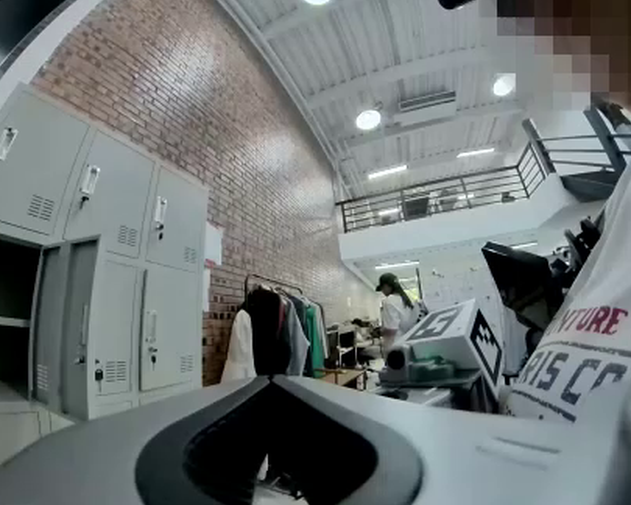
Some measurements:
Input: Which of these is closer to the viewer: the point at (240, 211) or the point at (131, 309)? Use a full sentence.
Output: The nearer to the camera, of the point at (240, 211) and the point at (131, 309), is the point at (131, 309).
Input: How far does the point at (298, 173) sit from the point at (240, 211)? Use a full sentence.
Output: The 3D distance between the point at (240, 211) and the point at (298, 173) comes to 7.0ft.
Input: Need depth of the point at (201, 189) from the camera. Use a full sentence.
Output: The z-distance from the camera to the point at (201, 189) is 3.5ft.
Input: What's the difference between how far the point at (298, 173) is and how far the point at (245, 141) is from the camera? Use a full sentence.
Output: The point at (298, 173) is more remote from the camera than the point at (245, 141) by 5.0ft.
